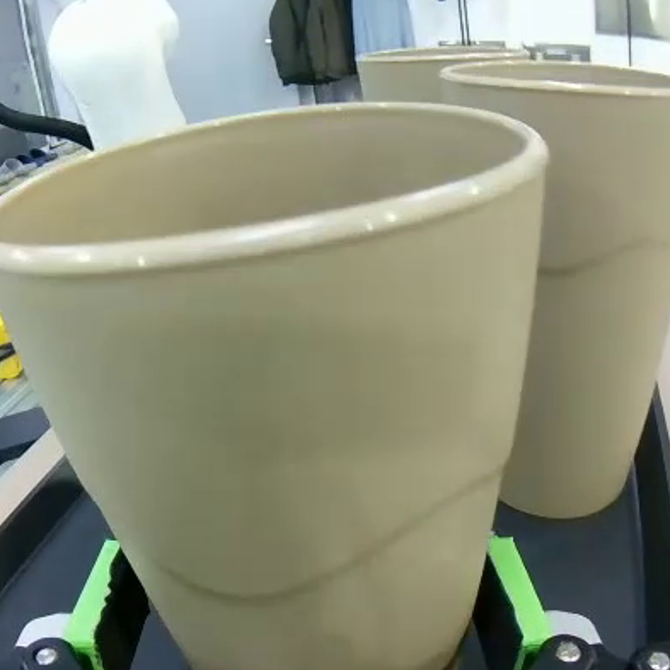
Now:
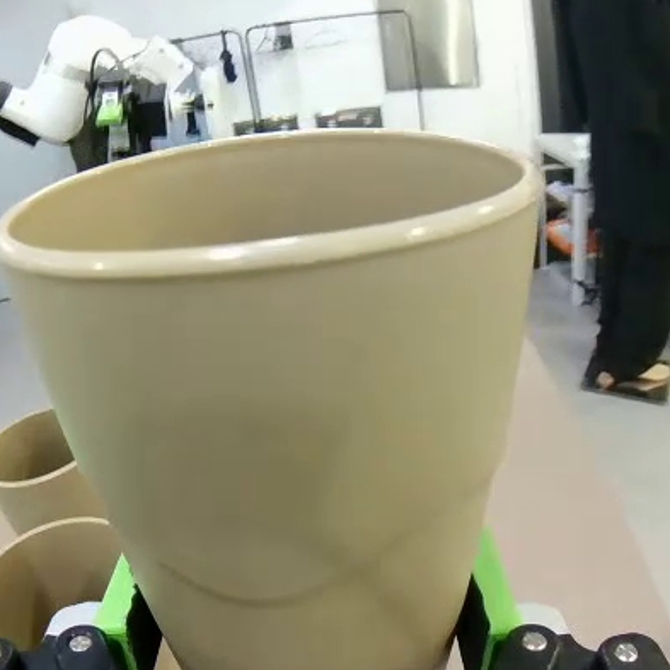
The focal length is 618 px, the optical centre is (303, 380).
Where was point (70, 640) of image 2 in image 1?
on the gripper
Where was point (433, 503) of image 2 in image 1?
on the gripper
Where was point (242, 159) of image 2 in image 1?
moved
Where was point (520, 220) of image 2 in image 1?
on the gripper
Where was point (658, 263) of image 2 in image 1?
out of view
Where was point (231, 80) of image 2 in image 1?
out of view
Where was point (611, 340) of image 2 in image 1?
out of view
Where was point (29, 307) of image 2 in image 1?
on the gripper
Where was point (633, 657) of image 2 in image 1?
on the gripper
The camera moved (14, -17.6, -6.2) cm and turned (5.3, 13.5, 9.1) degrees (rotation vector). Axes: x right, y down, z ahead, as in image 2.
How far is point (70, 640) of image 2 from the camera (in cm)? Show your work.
Same point in image 1: it moves with the camera, so can't triangulate
Depth ≈ 9.6 cm
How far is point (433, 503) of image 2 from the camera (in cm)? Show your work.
Same point in image 1: it moves with the camera, so can't triangulate
Depth ≈ 7.9 cm
